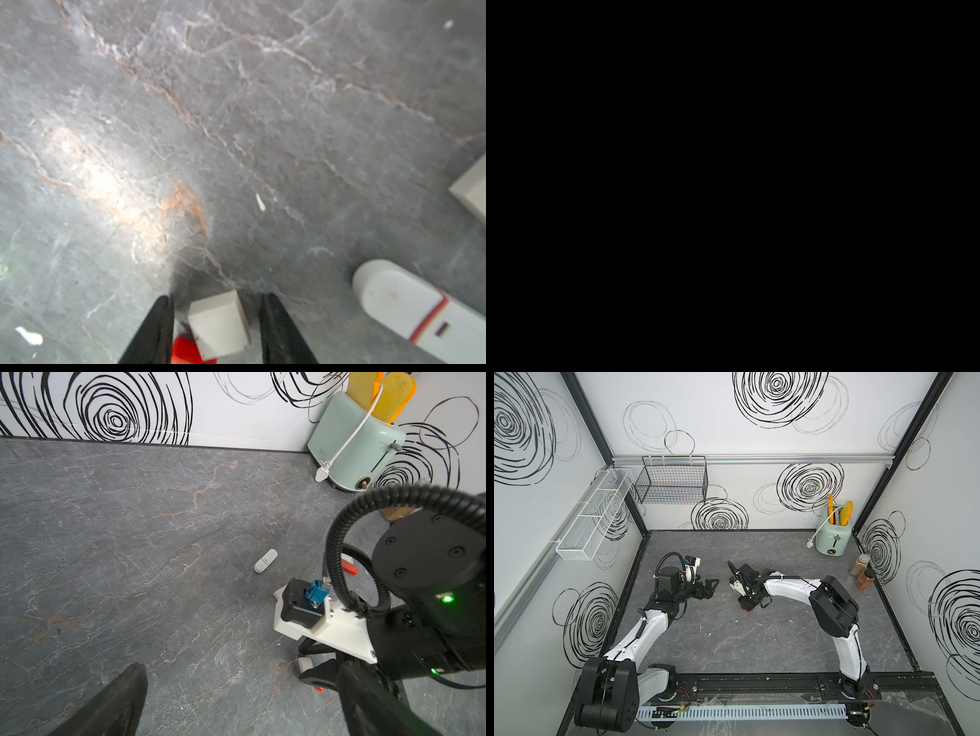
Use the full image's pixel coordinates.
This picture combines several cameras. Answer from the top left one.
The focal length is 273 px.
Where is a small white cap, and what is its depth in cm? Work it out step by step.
Position in the image: (216, 325)
Edge pixels: (193, 334), (245, 317)
Size in the image = sqrt((245 - 193)**2 + (334 - 317)**2) = 55 px
Actual size ~ 1.9 cm
Distance from the camera = focal length * actual size / size in the image = 273 * 1.9 / 55 = 9.4 cm
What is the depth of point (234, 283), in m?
0.096
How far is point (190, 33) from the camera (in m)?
0.083
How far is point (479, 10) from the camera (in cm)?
7.5
